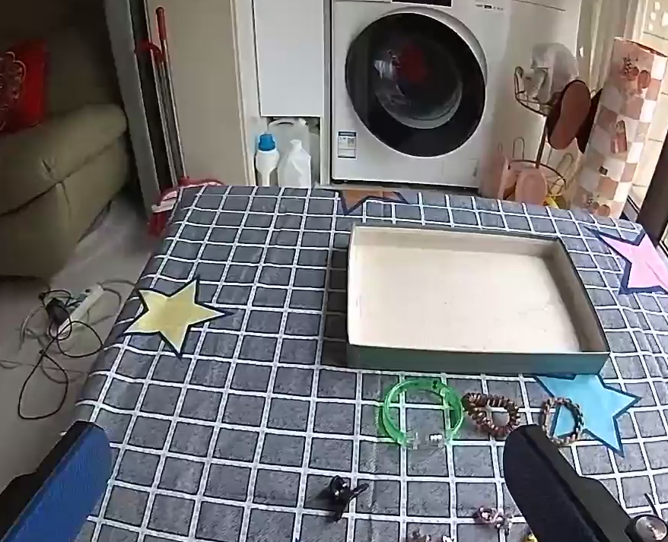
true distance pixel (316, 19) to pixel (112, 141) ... 0.77 m.
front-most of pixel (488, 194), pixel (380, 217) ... Pixel (380, 217).
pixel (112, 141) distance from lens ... 1.31 m.
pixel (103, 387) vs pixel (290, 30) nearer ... Pixel (103, 387).
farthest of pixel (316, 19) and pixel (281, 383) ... Pixel (316, 19).
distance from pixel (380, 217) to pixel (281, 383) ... 0.31 m.
